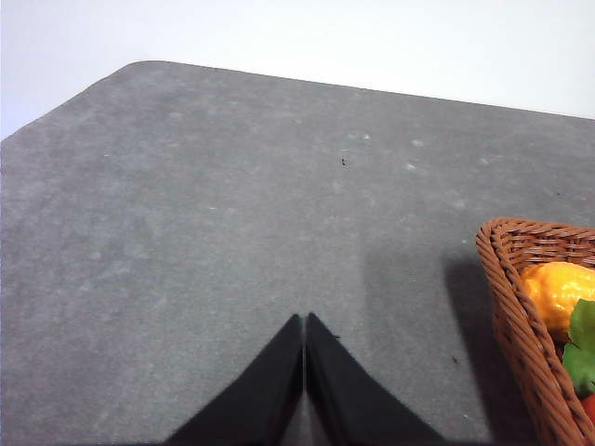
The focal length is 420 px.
1. Which of the surface at (209, 235) and the brown wicker basket near (521, 308) is at the greater distance from the camera?
The surface at (209, 235)
2. What distance is the yellow corn cob near (558, 293) from the camera at? In millimeters, please.
About 245 millimeters
3. What is the depth value of the surface at (153, 303)? In millimeters, please.
About 278 millimeters
4. In this picture, how far from the camera is the surface at (64, 98)? In millimeters, please.
About 766 millimeters
5. How far is it from the yellow corn cob near (558, 293) over to the brown wicker basket near (521, 308)? In millimeters, please.
About 45 millimeters
